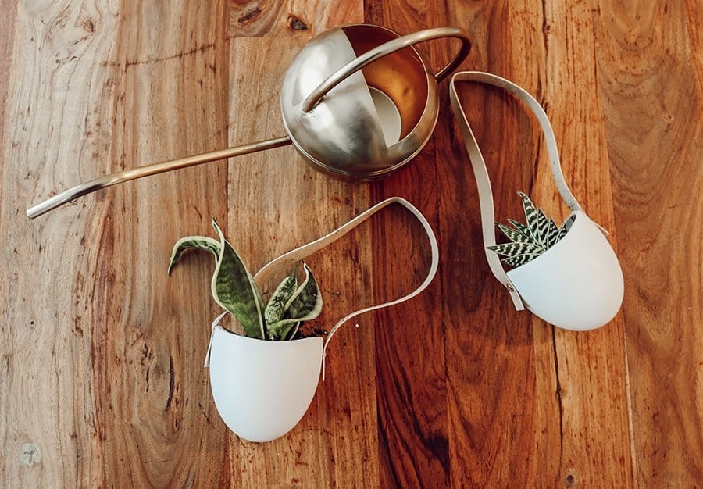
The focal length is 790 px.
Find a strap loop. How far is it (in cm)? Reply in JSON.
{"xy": [484, 172], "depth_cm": 74.8}
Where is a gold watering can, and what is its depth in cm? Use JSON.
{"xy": [339, 108], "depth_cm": 65.9}
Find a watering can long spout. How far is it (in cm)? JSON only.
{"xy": [151, 171], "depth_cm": 65.2}
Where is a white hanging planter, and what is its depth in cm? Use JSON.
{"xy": [566, 258], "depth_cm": 69.2}
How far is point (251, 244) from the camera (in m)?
0.758
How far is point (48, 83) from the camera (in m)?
0.789
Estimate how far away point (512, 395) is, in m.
0.745
